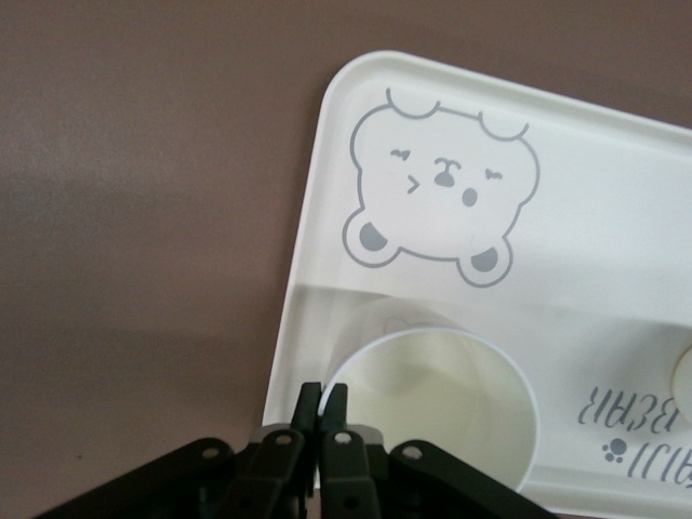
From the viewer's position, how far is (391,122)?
0.688 ft

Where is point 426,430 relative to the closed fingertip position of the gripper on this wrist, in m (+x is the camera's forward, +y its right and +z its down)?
(0.044, 0.049, 0.021)

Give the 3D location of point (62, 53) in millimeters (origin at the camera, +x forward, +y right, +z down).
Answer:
(192, -133, -97)

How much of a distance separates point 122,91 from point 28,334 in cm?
12.6

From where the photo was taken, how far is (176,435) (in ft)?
0.711

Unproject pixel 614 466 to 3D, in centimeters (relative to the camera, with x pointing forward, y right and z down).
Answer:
(24.9, 15.9, 12.2)

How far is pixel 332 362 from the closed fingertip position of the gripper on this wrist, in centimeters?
3.2

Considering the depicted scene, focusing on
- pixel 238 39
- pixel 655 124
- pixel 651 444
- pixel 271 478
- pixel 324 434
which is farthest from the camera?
pixel 651 444

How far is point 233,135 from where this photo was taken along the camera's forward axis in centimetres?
20.5

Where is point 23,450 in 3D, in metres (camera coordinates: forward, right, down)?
(0.208, -0.163, 0.093)

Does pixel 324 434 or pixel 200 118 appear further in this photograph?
pixel 200 118

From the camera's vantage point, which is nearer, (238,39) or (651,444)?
(238,39)

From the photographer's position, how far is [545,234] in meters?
0.227

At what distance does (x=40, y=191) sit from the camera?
19.7 centimetres

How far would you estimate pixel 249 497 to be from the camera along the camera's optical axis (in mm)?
87

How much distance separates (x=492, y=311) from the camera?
228 millimetres

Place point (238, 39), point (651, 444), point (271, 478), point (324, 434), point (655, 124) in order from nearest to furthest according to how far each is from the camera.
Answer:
point (271, 478)
point (324, 434)
point (238, 39)
point (655, 124)
point (651, 444)

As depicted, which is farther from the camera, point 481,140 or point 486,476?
point 481,140

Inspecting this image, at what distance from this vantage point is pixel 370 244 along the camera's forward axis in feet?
0.707

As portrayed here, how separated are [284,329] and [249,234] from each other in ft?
0.167

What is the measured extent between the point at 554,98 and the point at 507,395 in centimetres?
15.0

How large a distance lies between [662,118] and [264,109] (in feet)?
0.722

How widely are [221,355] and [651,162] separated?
25.7 centimetres

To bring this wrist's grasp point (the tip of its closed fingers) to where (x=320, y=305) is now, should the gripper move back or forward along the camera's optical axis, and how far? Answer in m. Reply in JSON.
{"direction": "forward", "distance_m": 0.051}

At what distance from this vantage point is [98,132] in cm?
19.8

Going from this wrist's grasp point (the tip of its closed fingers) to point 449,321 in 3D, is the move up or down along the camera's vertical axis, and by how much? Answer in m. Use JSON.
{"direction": "up", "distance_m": 0.033}

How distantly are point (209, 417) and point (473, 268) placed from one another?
0.524ft
